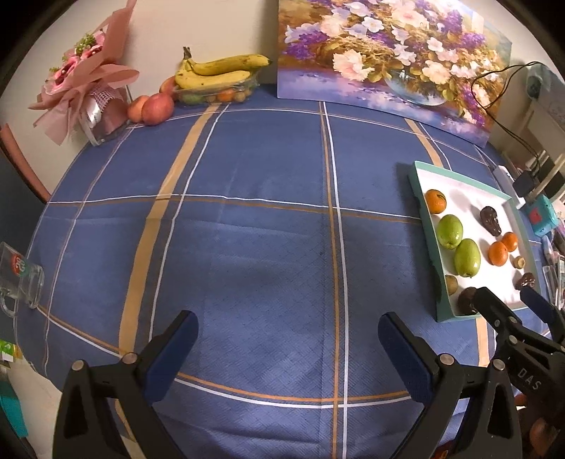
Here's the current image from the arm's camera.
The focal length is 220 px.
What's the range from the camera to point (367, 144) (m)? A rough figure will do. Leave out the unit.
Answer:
0.32
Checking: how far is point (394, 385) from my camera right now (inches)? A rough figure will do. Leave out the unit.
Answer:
7
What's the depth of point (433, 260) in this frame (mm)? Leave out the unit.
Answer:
214
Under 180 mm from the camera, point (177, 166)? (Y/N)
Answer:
N.
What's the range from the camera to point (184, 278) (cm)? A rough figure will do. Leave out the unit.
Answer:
22
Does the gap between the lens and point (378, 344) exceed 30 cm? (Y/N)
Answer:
N.
